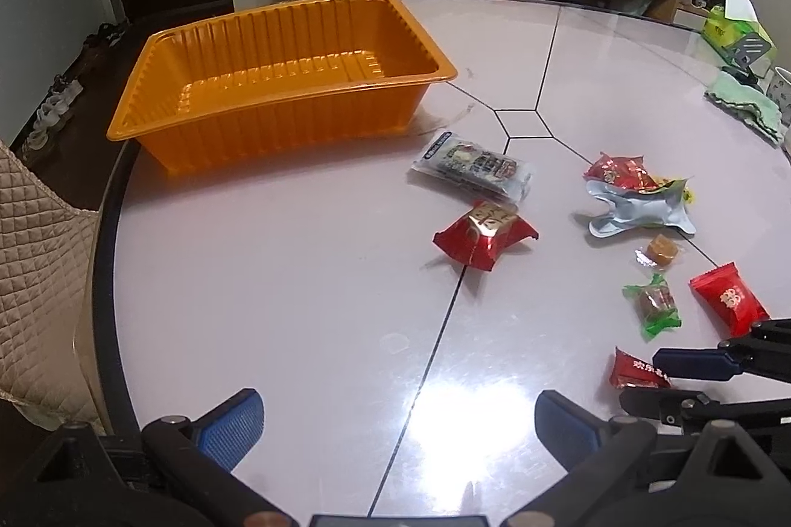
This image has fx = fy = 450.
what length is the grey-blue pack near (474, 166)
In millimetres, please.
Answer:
Around 83 mm
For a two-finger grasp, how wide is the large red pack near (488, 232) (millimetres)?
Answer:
Around 33 mm
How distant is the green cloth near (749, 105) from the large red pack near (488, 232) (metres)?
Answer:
Around 0.500 m
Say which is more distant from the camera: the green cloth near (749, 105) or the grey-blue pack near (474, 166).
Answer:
The green cloth
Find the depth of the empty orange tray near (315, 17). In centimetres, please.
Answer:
Around 42.3 cm
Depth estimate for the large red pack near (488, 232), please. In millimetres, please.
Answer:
Around 269 mm
